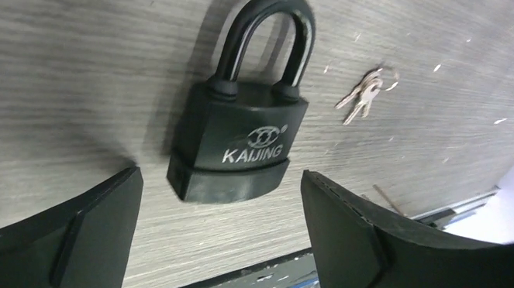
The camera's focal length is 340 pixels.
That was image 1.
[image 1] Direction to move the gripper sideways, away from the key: left.
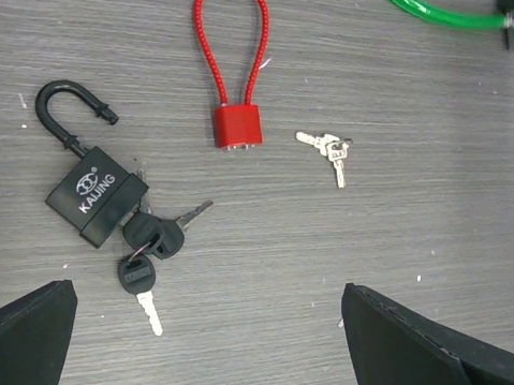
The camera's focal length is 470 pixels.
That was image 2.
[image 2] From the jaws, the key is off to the left as seen in the photo.
